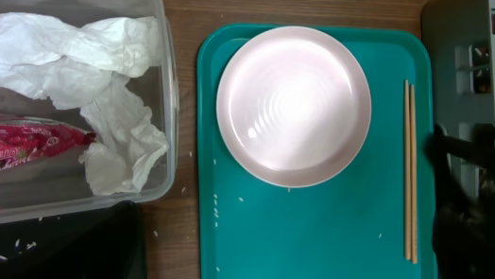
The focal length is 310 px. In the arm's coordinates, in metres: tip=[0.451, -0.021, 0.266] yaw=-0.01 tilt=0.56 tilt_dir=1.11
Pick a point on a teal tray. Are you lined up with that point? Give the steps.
Teal tray: at (321, 231)
Where the gripper would land: (224, 148)
Error right in the picture: about 0.121 m
Error up in the picture: about -0.105 m
Picture right, in the arm's axes = (cos(yaw), sin(yaw)) = (cos(-0.01), sin(-0.01)) = (1.000, -0.010)
Picture up, in the arm's axes = (-sin(yaw), cos(yaw)) = (0.010, 1.000)
Move = error right * picture right + error up * picture up = 0.121 * (1.000, -0.010) + (-0.105) * (0.010, 1.000) = (0.120, -0.106) m
Target = tip + move = (0.451, -0.021) + (0.120, -0.106) = (0.571, -0.127) m
Distance to move = sqrt(0.120^2 + (-0.106)^2) = 0.160 m
Lined up (within 0.02 m)? 0.160 >= 0.02, so no
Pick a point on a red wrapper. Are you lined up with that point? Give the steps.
Red wrapper: at (24, 138)
Where the gripper would land: (224, 148)
Error right in the picture: about -0.162 m
Error up in the picture: about 0.015 m
Picture right, in the arm's axes = (cos(yaw), sin(yaw)) = (cos(-0.01), sin(-0.01)) = (1.000, -0.010)
Picture up, in the arm's axes = (-sin(yaw), cos(yaw)) = (0.010, 1.000)
Move = error right * picture right + error up * picture up = -0.162 * (1.000, -0.010) + 0.015 * (0.010, 1.000) = (-0.162, 0.017) m
Target = tip + move = (0.451, -0.021) + (-0.162, 0.017) = (0.289, -0.004) m
Distance to move = sqrt((-0.162)^2 + 0.017^2) = 0.163 m
Lined up (within 0.02 m)? 0.163 >= 0.02, so no
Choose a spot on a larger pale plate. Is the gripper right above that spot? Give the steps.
Larger pale plate: at (294, 100)
Where the gripper would land: (224, 148)
Error right in the picture: about 0.082 m
Error up in the picture: about 0.058 m
Picture right, in the arm's axes = (cos(yaw), sin(yaw)) = (cos(-0.01), sin(-0.01)) = (1.000, -0.010)
Picture up, in the arm's axes = (-sin(yaw), cos(yaw)) = (0.010, 1.000)
Move = error right * picture right + error up * picture up = 0.082 * (1.000, -0.010) + 0.058 * (0.010, 1.000) = (0.083, 0.057) m
Target = tip + move = (0.451, -0.021) + (0.083, 0.057) = (0.534, 0.036) m
Distance to move = sqrt(0.083^2 + 0.057^2) = 0.101 m
Lined up (within 0.02 m)? 0.101 >= 0.02, so no
